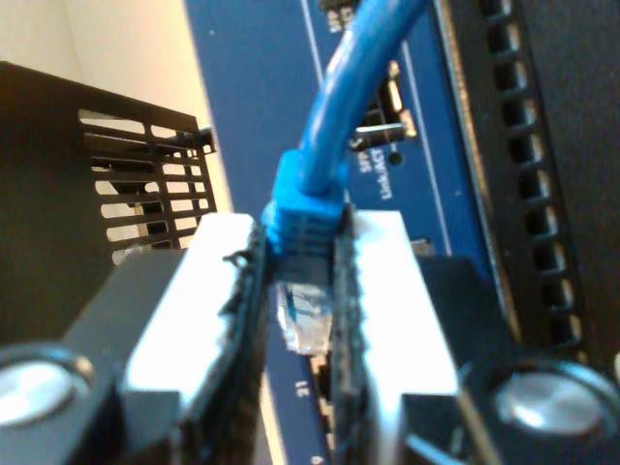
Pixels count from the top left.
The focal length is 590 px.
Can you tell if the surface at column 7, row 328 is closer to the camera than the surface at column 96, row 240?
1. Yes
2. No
1.
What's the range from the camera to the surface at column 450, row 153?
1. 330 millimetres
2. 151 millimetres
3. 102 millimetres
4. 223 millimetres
3.
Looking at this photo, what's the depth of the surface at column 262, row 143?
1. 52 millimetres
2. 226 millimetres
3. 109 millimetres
3.
